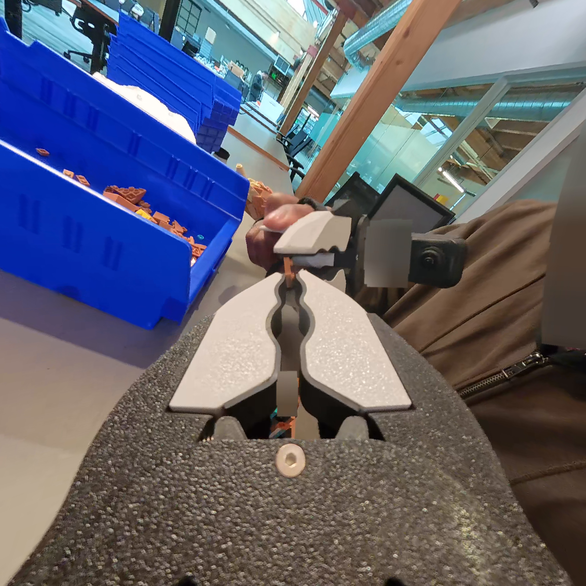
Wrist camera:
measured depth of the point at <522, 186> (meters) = 1.83
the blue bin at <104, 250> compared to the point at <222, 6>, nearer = blue bin at <104, 250>
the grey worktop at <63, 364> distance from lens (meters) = 0.16
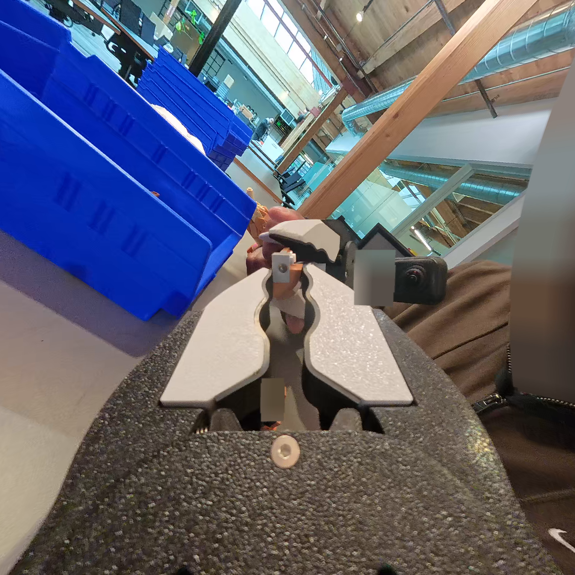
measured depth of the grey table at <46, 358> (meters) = 0.14
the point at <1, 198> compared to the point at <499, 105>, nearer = point at <1, 198>
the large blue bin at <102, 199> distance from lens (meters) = 0.15
